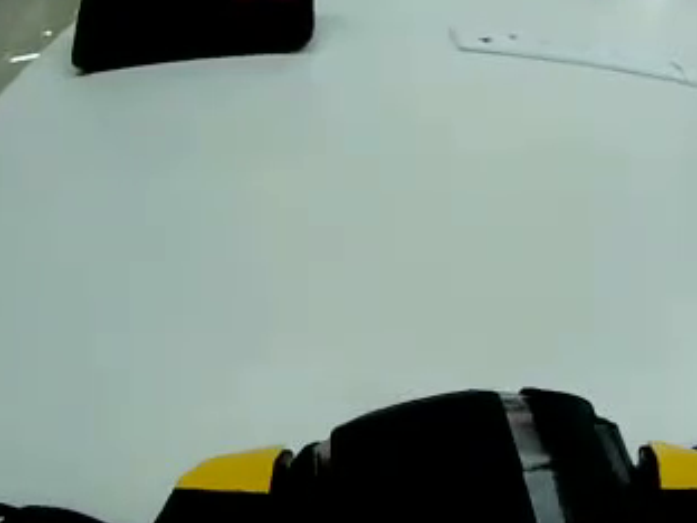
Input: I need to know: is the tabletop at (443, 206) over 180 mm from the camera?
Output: yes
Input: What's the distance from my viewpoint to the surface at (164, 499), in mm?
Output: Estimated at 154 mm.
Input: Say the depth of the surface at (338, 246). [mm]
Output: It's roughly 233 mm from the lens.
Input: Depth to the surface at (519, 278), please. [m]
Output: Roughly 0.218 m.
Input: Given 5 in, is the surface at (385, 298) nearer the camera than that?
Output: no
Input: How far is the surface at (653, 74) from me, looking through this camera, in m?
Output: Its depth is about 0.386 m.
